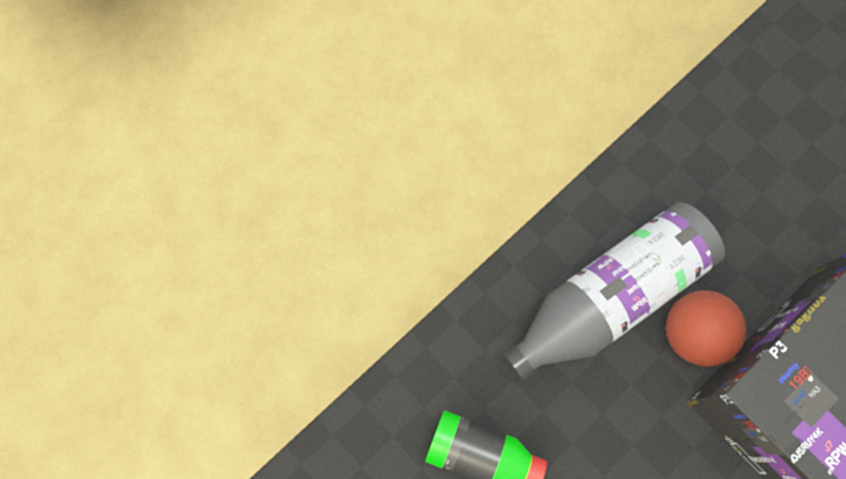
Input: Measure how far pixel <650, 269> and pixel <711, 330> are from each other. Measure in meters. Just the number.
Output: 0.071
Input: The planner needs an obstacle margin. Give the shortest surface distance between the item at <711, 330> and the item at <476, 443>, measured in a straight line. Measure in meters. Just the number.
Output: 0.151
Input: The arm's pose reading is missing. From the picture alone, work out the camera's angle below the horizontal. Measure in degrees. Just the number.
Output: 75
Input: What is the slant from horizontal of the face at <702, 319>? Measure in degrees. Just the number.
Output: 23
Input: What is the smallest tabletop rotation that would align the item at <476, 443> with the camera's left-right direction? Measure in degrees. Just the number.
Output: 21
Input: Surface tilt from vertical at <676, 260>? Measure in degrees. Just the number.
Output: 72
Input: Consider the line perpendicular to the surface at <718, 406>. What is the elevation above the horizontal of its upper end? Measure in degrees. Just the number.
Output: 0
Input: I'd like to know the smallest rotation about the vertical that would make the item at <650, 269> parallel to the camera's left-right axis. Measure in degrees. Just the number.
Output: 35
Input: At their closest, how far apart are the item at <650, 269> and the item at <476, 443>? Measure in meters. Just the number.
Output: 0.047
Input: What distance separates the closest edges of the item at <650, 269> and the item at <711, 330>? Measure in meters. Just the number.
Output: 0.005
